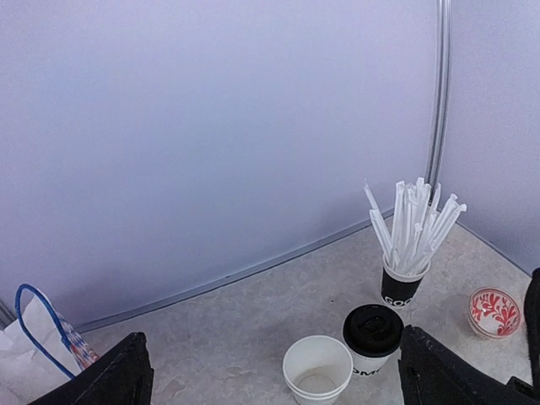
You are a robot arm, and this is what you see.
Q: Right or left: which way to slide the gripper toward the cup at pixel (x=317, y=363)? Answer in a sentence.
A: The cup at pixel (x=317, y=363) lies to the gripper's right.
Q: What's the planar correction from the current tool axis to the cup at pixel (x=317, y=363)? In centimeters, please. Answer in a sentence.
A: The in-plane displacement from the gripper axis to the cup at pixel (x=317, y=363) amounts to 6.9 cm to the right and 29.6 cm down.
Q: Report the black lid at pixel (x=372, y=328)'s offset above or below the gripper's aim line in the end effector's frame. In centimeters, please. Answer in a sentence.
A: The gripper's vertical error to the black lid at pixel (x=372, y=328), expressed in its own frame, is 23.2 cm down.
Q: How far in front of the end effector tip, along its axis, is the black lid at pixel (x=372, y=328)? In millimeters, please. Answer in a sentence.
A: The forward distance from the fingertips along the gripper's pointing direction to the black lid at pixel (x=372, y=328) is 194 mm.
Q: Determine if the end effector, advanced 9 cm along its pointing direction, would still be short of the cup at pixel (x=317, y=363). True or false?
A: True.
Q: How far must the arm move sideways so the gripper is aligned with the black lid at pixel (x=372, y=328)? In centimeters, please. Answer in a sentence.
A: To be in line with the black lid at pixel (x=372, y=328), the fingertips should slide 14.0 cm to the right.
